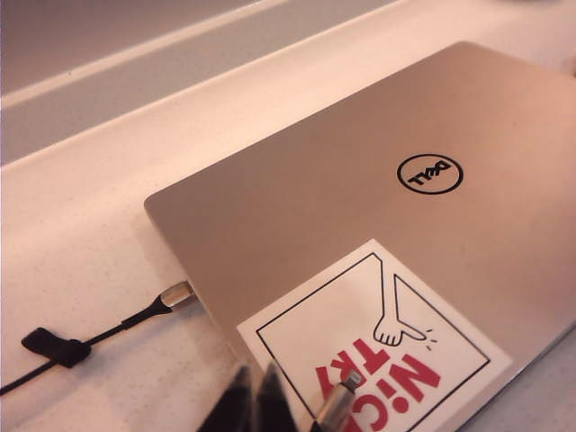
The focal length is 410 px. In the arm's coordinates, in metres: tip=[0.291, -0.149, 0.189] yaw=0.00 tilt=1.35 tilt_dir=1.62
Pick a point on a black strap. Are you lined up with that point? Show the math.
Black strap: pixel (52, 346)
Spot straight below the gripper: below the picture
Error right in the picture: about -0.148 m
Error up in the picture: about 0.077 m
Picture right, in the arm's axes = (cos(yaw), sin(yaw)) = (cos(0.00), sin(0.00)) = (1.000, 0.000)
Picture up, in the arm's axes = (-sin(yaw), cos(yaw)) = (0.000, 1.000)
Move = error right * picture right + error up * picture up = -0.148 * (1.000, 0.000) + 0.077 * (0.000, 1.000) = (-0.148, 0.077) m
New position = tip + move = (0.291, -0.149) + (-0.148, 0.077) = (0.143, -0.072) m
Distance to move = sqrt((-0.148)^2 + 0.077^2) = 0.167 m
Lined up (within 0.02 m)? 0.167 >= 0.02, so no
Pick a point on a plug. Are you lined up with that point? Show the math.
Plug: pixel (176, 294)
Spot straight below the gripper: below the picture
Error right in the picture: about -0.076 m
Error up in the picture: about 0.099 m
Picture right, in the arm's axes = (cos(yaw), sin(yaw)) = (cos(0.00), sin(0.00)) = (1.000, 0.000)
Picture up, in the arm's axes = (-sin(yaw), cos(yaw)) = (0.000, 1.000)
Move = error right * picture right + error up * picture up = -0.076 * (1.000, 0.000) + 0.099 * (0.000, 1.000) = (-0.076, 0.099) m
New position = tip + move = (0.291, -0.149) + (-0.076, 0.099) = (0.215, -0.050) m
Distance to move = sqrt((-0.076)^2 + 0.099^2) = 0.125 m
Lined up (within 0.02 m)? 0.125 >= 0.02, so no
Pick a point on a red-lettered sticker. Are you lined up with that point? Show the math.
Red-lettered sticker: pixel (378, 360)
Spot straight below the gripper: below the picture
Error right in the picture: about 0.032 m
Error up in the picture: about 0.050 m
Picture right, in the arm's axes = (cos(yaw), sin(yaw)) = (cos(0.00), sin(0.00)) = (1.000, 0.000)
Picture up, in the arm's axes = (-sin(yaw), cos(yaw)) = (0.000, 1.000)
Move = error right * picture right + error up * picture up = 0.032 * (1.000, 0.000) + 0.050 * (0.000, 1.000) = (0.032, 0.050) m
New position = tip + move = (0.291, -0.149) + (0.032, 0.050) = (0.323, -0.099) m
Distance to move = sqrt(0.032^2 + 0.050^2) = 0.059 m
Lined up (within 0.02 m)? 0.059 >= 0.02, so no
